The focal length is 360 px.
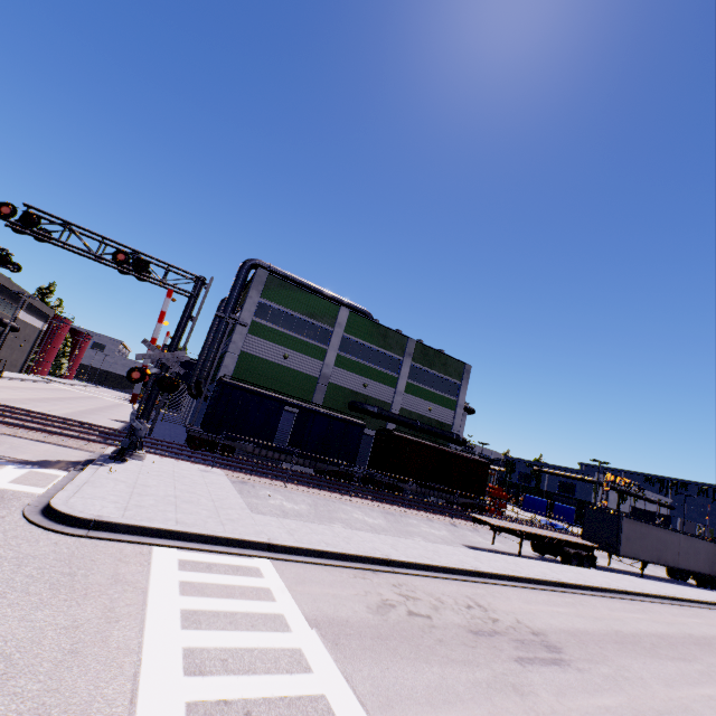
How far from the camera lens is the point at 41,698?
3.79 meters

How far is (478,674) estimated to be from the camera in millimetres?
6648

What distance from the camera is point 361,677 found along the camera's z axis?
18.4 feet

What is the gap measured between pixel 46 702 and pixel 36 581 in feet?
8.96

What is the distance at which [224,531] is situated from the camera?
9680 millimetres

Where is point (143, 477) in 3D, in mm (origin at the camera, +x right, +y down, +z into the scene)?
(-7869, 4376, 13148)

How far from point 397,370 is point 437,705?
101ft

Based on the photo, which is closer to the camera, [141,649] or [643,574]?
[141,649]

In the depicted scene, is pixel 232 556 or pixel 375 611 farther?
pixel 232 556

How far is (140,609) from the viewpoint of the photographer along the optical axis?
577 cm

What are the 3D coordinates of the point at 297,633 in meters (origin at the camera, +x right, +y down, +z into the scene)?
(-1.08, 4.86, 6.31)

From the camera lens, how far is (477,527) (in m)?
25.9

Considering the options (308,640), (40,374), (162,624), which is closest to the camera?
(162,624)

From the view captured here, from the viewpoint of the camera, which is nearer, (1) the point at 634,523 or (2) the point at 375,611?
(2) the point at 375,611

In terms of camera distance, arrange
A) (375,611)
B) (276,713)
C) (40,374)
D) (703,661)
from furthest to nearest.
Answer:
(40,374) → (703,661) → (375,611) → (276,713)

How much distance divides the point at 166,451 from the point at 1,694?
1786 centimetres

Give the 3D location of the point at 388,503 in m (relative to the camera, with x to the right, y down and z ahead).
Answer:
(2.05, 9.74, 23.89)

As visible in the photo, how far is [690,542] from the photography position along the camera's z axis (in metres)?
28.5

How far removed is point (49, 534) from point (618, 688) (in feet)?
40.7

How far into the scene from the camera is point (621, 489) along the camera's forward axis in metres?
73.1

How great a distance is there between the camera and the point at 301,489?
20.7 m

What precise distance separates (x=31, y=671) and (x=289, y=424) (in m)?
26.5

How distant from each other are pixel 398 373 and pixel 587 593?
22.9 metres
